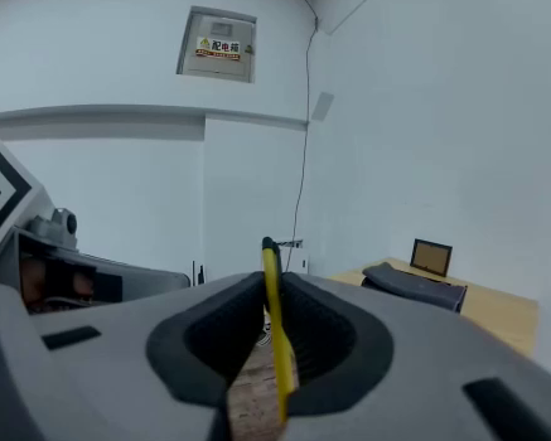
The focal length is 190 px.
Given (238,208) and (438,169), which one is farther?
(238,208)

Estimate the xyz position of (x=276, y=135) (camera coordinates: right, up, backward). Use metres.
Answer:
(0.009, 0.525, -1.097)

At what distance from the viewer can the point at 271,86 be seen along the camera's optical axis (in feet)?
3.173

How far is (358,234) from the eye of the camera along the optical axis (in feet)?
3.182

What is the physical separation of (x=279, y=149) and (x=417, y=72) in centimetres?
83.9

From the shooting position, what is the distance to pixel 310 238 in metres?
1.297

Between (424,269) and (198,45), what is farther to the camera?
(198,45)

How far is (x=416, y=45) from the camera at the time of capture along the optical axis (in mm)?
469

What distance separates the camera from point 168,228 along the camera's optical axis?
1.046 meters

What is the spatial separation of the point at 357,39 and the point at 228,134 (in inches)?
37.15

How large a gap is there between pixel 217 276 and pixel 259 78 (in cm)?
122.0

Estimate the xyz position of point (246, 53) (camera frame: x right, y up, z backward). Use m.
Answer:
(-0.186, 1.044, -0.905)

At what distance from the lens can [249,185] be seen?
109.2 cm

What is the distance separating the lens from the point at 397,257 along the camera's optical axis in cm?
76.3

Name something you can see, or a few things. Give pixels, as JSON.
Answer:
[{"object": "utility knife", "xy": [275, 329]}]

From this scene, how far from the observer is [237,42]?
87.0 cm

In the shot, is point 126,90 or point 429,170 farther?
point 126,90

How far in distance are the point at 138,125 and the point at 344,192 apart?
1.272m
